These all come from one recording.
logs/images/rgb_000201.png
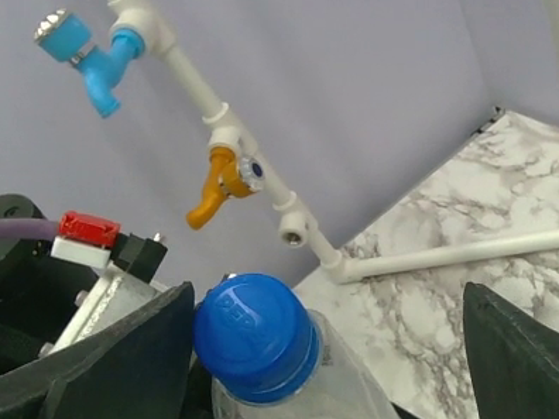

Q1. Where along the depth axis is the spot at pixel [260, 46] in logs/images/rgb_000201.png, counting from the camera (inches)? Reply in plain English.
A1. 28.6 inches from the camera.

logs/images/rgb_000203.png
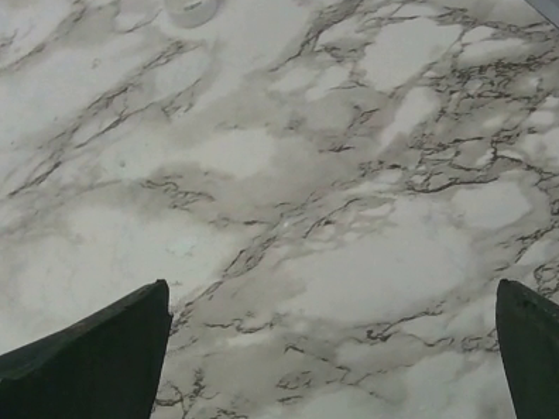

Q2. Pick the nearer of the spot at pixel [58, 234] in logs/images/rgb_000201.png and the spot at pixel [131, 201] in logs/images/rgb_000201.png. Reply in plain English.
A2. Going with the spot at pixel [58, 234] in logs/images/rgb_000201.png.

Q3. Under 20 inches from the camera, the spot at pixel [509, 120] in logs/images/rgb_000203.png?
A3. yes

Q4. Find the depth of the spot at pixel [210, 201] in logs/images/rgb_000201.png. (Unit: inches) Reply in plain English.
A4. Close to 22.3 inches.

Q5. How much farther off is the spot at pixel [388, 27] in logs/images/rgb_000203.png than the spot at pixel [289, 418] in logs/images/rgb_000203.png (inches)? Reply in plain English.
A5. 3.6 inches, approximately.

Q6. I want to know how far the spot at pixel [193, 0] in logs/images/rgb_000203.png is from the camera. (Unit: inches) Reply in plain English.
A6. It's roughly 14.0 inches from the lens.

